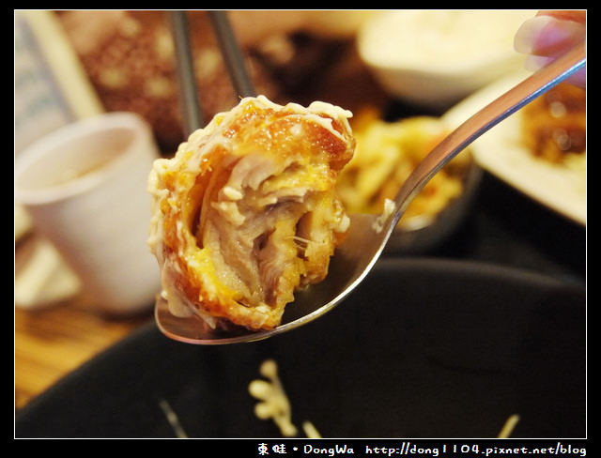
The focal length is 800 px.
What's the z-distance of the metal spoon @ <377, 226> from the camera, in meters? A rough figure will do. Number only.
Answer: 0.21
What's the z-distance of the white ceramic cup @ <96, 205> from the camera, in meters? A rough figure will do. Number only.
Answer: 0.28
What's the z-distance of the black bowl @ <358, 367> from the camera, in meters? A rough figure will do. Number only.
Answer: 0.26
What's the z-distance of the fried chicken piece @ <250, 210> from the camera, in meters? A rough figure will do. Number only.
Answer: 0.19
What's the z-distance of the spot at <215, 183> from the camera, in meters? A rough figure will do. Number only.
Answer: 0.19
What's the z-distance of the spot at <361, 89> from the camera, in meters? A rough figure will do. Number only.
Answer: 0.40
